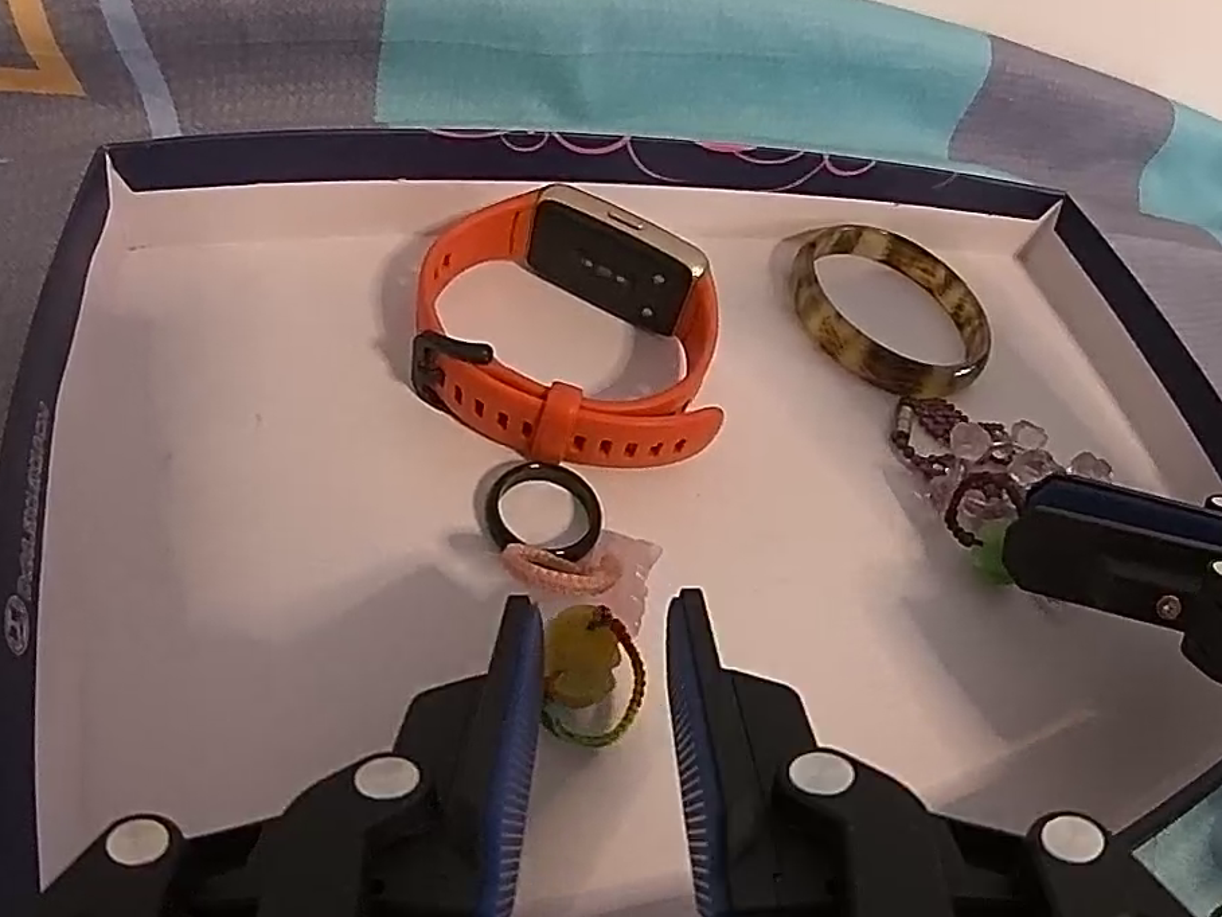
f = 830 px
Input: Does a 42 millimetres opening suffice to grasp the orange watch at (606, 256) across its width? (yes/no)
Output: No
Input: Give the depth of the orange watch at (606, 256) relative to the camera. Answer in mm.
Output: 188 millimetres
